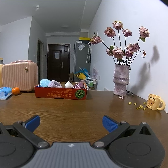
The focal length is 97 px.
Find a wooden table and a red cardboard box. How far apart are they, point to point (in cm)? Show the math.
Wooden table: at (71, 109), depth ~ 44.2 cm
Red cardboard box: at (60, 93), depth ~ 57.1 cm
Difference in the image plane ~ 9.9 cm
Depth difference = 57.1 - 44.2 = 12.9 cm
Distance = sqrt(difference in the image plane**2 + depth difference**2) = sqrt(9.9**2 + 12.9**2) = 16.3 cm
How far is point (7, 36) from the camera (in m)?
2.313
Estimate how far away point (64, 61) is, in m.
4.727
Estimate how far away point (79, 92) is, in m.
0.561
